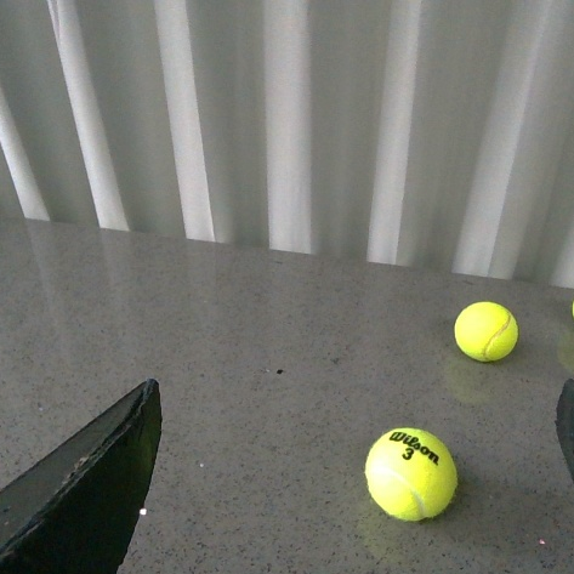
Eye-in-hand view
How much is the width of the Wilson ball at pixel <409, 467>? Reply in plain English.
A grasp on the Wilson ball at pixel <409, 467> requires a jaw opening of about 6.8 centimeters.
